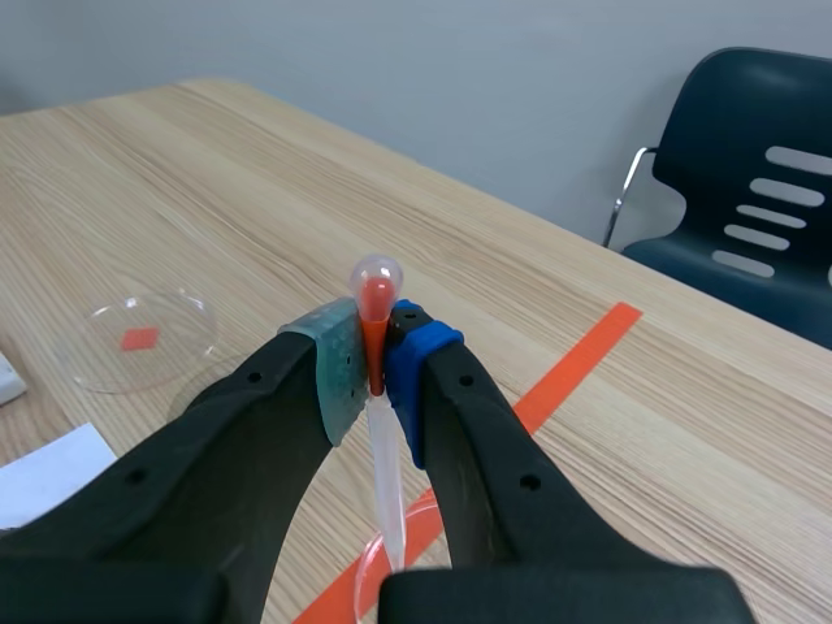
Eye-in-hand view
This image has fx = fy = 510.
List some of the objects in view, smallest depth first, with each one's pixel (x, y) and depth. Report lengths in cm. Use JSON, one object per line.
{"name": "white plastic object", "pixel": [382, 421], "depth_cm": 12.9}
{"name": "red tape strip", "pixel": [336, 603], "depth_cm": 22.0}
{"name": "white paper", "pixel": [34, 484], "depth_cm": 25.0}
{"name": "clear petri dish", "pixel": [423, 519], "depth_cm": 25.1}
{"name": "white plastic object", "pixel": [12, 385], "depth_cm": 28.6}
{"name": "clear petri dish", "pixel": [139, 342], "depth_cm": 33.2}
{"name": "dark blue plastic chair", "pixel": [746, 141], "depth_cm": 76.8}

